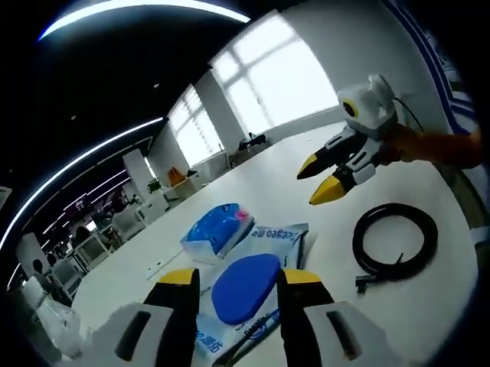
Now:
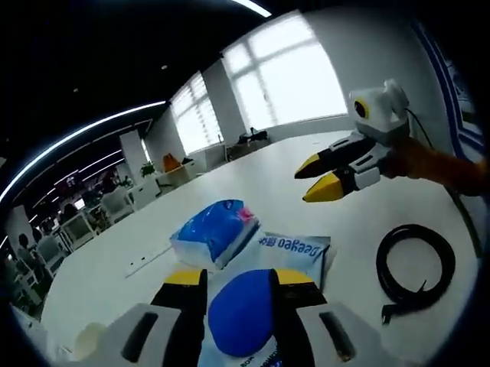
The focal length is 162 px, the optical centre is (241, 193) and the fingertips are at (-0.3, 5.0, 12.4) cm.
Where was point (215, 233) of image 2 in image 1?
[216, 231]
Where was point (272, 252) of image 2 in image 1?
[262, 241]
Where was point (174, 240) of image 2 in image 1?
[184, 242]
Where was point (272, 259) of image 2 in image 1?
[261, 247]
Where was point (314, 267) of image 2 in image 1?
[293, 250]
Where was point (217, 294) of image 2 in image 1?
[218, 278]
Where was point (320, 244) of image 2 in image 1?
[299, 230]
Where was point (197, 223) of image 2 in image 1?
[200, 226]
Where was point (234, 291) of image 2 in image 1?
[231, 274]
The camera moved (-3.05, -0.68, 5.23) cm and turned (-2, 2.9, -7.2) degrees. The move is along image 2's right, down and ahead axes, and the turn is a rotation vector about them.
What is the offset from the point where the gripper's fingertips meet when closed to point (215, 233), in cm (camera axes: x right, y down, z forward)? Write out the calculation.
Match in image 1: (216, 231)
Lens distortion: too large to triangulate
Estimated depth ~ 23.9 cm
Right of the camera ~ -4.0 cm
Down from the camera ~ 6.0 cm
Offset = (right, down, depth) - fingertips = (-4.0, 6.0, 23.9) - (-0.3, 5.0, 12.4) = (-3.7, 1.0, 11.5) cm
Between the fingers? no
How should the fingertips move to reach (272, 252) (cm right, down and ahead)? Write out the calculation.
Match in image 1: (262, 241)
Lens distortion: too large to triangulate
Estimated depth ~ 20.2 cm
Right of the camera ~ 4.2 cm
Down from the camera ~ 7.9 cm
Offset = (right, down, depth) - fingertips = (4.2, 7.9, 20.2) - (-0.3, 5.0, 12.4) = (4.5, 2.9, 7.8) cm
Between the fingers? no
